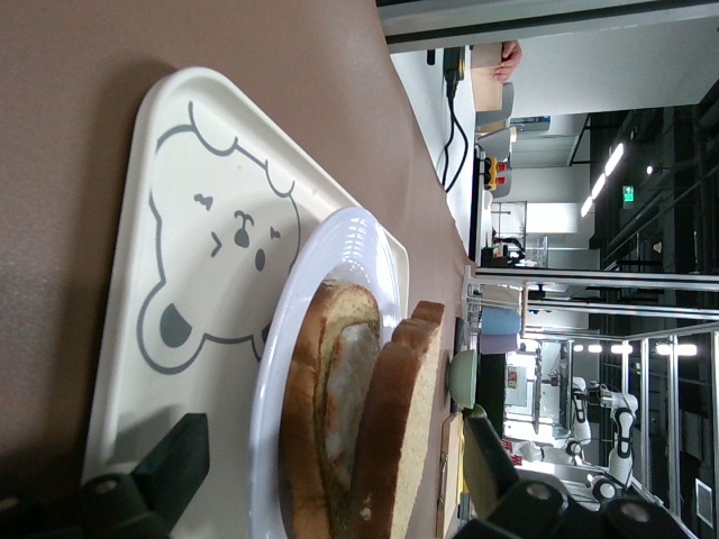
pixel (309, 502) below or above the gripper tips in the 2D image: Below.
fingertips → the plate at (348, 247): 11.1 centimetres.
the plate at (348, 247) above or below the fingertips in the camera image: Above.
